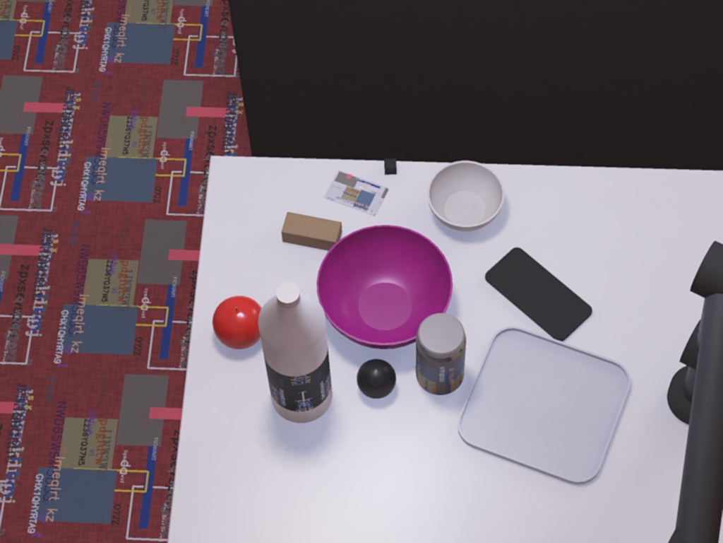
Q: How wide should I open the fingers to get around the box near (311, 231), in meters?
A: It measures about 0.05m.
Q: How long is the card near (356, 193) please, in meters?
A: It's 0.08m long.
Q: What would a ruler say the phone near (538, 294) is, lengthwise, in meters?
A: Roughly 0.15m.
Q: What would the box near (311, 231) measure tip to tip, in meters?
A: 0.09m.
